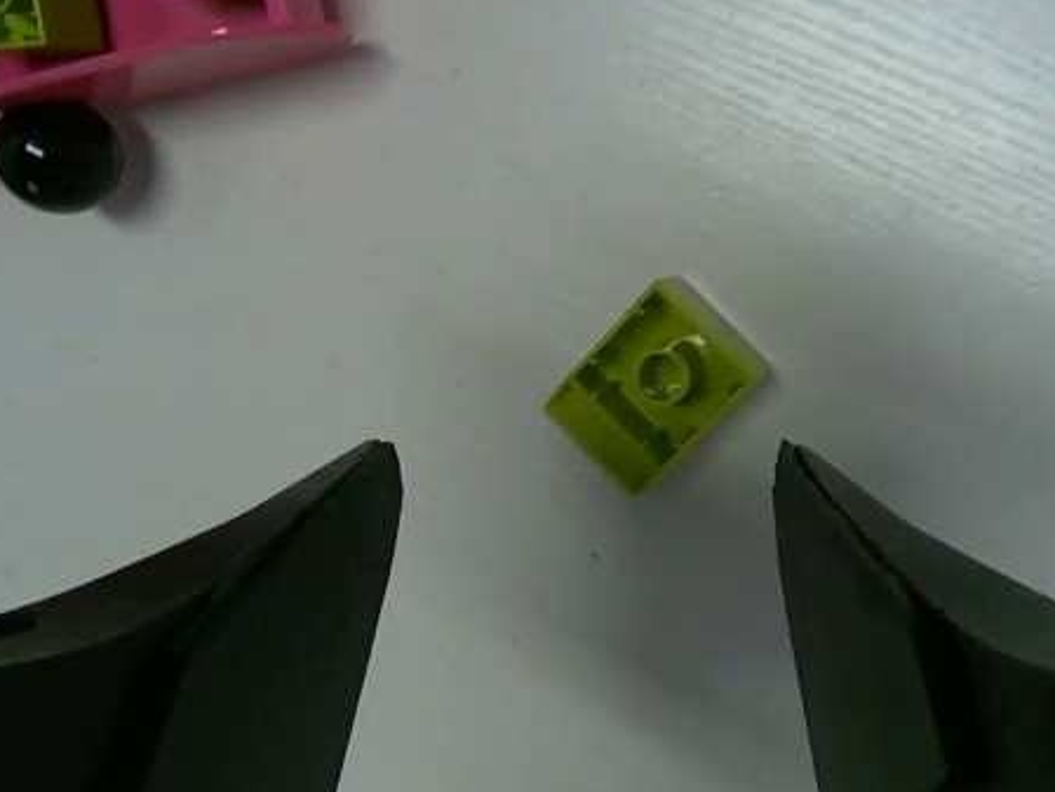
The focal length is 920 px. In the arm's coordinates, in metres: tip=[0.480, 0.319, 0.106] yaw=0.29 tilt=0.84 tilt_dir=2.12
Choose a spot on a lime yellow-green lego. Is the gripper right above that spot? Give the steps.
Lime yellow-green lego: at (668, 372)
Where the gripper would land: (675, 414)
Offset right in the image ≈ -0.001 m
Offset up in the image ≈ 0.010 m
Image right, in the arm's axes = (cos(yaw), sin(yaw)) = (cos(0.29), sin(0.29)) = (0.958, 0.286)
Image up, in the arm's axes = (-sin(yaw), cos(yaw)) = (-0.286, 0.958)
Move = offset right * image right + offset up * image up = -0.001 * (0.958, 0.286) + 0.010 * (-0.286, 0.958) = (-0.004, 0.009) m
Goal = tip + move = (0.480, 0.319) + (-0.004, 0.009) = (0.476, 0.328) m
Distance to move = sqrt((-0.004)^2 + 0.009^2) = 0.010 m
Lined up (within 0.02 m)? 0.010 < 0.02, so yes
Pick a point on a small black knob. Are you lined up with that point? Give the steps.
Small black knob: at (57, 156)
Where the gripper would land: (675, 414)
Offset right in the image ≈ -0.161 m
Offset up in the image ≈ 0.062 m
Image right, in the arm's axes = (cos(yaw), sin(yaw)) = (cos(0.29), sin(0.29)) = (0.958, 0.286)
Image up, in the arm's axes = (-sin(yaw), cos(yaw)) = (-0.286, 0.958)
Move = offset right * image right + offset up * image up = -0.161 * (0.958, 0.286) + 0.062 * (-0.286, 0.958) = (-0.172, 0.013) m
Goal = tip + move = (0.480, 0.319) + (-0.172, 0.013) = (0.308, 0.332) m
Distance to move = sqrt((-0.172)^2 + 0.013^2) = 0.172 m
Lined up (within 0.02 m)? 0.172 >= 0.02, so no
